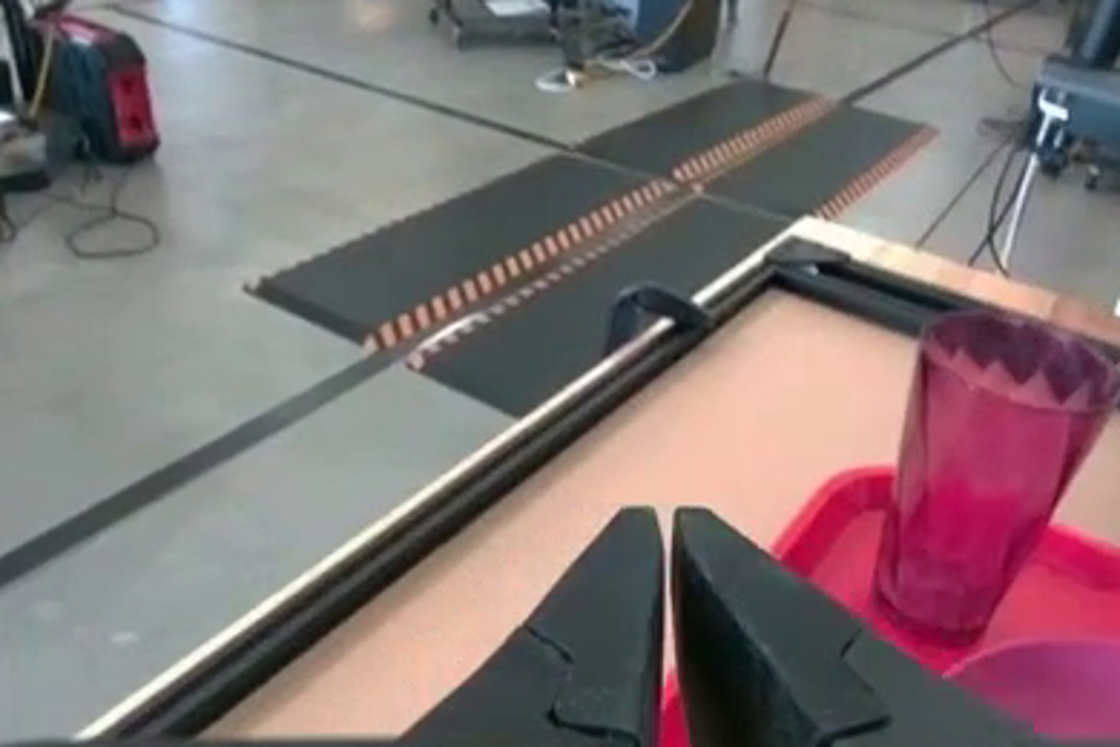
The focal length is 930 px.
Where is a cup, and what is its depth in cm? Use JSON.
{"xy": [980, 464], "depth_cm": 41.5}
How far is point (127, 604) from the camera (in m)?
1.645
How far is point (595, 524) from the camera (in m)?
0.559
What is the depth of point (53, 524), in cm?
180.6
